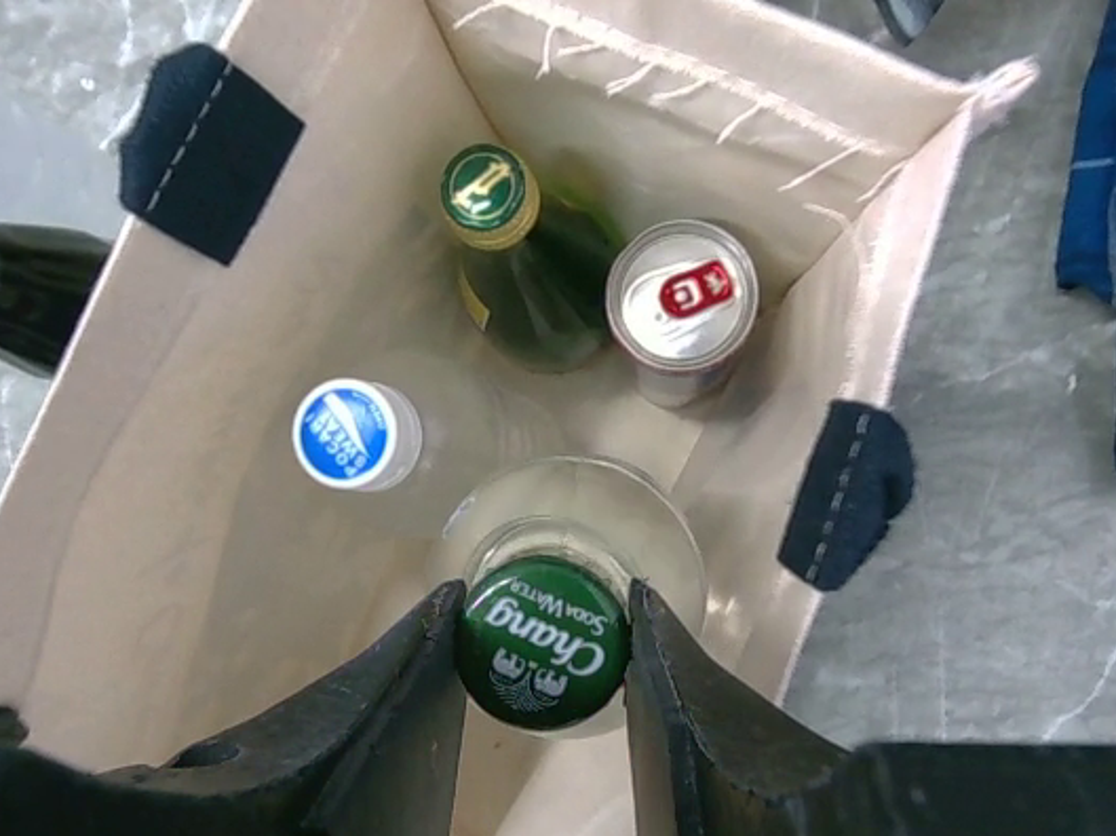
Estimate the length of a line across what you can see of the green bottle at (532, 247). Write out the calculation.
Physical span ≈ 5.8 cm
Opposite edges: (477, 321), (567, 201)
Apparent span = √((567 - 477)² + (321 - 201)²) = 150 px
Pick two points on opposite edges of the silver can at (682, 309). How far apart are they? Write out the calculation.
Physical span ≈ 5.1 cm
Opposite edges: (618, 339), (756, 275)
Apparent span = √((756 - 618)² + (339 - 275)²) = 152 px
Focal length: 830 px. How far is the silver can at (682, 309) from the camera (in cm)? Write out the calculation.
Distance from the camera = focal length · physical span / apparent span = 830 · 5.1 / 152 = 27.8 cm
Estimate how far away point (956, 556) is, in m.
0.403
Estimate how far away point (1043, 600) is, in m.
0.398
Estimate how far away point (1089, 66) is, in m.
0.386
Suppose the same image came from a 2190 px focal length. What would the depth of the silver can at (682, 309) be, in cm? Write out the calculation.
Distance from the camera = focal length · physical span / apparent span = 2190 · 5.1 / 152 = 73.5 cm
